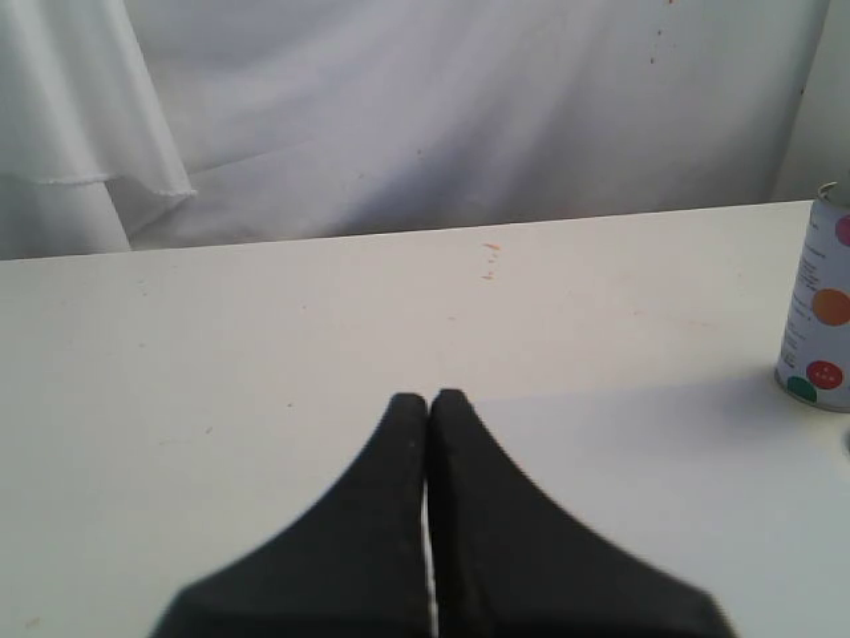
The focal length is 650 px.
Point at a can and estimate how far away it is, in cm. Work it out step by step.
Location: (813, 368)
Edge pixels: (812, 204), (812, 404)
Span in pixels = 404 - 204 = 200 px
True span ≈ 13.0 cm
Distance = focal length · true span / span in pixels = 650 · 13.0 / 200 = 42.2 cm
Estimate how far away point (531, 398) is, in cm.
44.9
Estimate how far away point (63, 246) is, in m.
0.78
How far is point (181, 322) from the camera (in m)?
0.57
